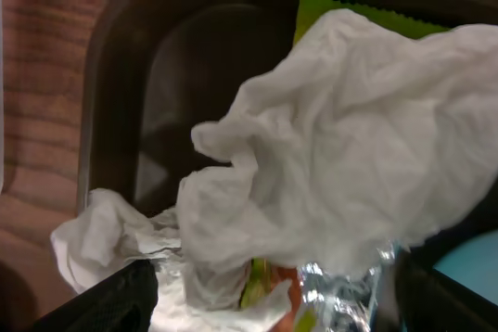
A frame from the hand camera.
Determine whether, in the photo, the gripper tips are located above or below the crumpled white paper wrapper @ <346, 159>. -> Below.
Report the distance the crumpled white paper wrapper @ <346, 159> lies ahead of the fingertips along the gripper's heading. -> Roughly 0.6 centimeters.
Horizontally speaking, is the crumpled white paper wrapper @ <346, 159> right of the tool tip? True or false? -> True.
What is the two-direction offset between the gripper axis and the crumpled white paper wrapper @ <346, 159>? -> Right by 2.1 centimeters, up by 3.7 centimeters.
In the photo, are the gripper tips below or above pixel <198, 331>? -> Above.
